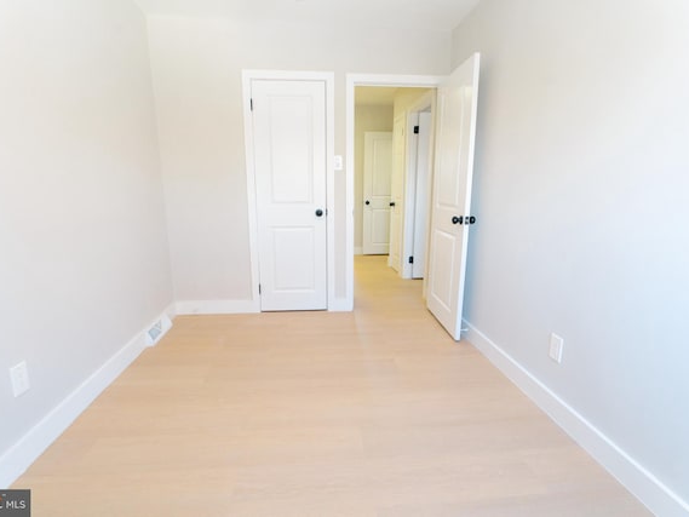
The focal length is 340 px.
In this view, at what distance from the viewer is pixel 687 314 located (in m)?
1.17

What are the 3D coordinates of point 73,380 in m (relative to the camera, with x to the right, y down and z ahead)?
(-1.39, 0.63, 1.70)

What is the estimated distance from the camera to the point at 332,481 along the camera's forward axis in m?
1.35

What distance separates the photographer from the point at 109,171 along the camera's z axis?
2.06 m

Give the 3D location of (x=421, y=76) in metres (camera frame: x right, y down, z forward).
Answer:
(0.66, -1.55, 2.94)

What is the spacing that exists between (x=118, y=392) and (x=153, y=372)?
0.25m

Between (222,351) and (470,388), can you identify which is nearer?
(470,388)

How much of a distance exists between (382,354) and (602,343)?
129 cm

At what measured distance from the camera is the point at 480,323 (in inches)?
99.1

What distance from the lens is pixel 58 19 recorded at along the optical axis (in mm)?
1653

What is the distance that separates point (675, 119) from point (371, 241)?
4.86 m

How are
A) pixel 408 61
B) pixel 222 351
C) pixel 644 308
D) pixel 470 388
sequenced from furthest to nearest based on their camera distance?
pixel 408 61, pixel 222 351, pixel 470 388, pixel 644 308

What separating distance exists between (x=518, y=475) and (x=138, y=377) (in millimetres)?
2103

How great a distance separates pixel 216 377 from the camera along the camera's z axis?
6.89 feet

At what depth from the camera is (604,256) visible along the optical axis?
1.47 metres

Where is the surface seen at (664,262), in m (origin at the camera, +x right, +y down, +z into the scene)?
(1.12, 0.01, 1.24)

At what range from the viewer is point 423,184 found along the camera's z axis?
426 centimetres

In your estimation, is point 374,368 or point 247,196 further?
point 247,196

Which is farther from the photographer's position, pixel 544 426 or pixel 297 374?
pixel 297 374

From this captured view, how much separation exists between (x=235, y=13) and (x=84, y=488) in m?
3.06

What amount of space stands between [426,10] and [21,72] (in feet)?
8.32

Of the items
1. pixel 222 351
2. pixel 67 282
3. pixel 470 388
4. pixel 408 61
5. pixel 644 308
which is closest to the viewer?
pixel 644 308

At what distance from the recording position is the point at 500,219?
2228 millimetres
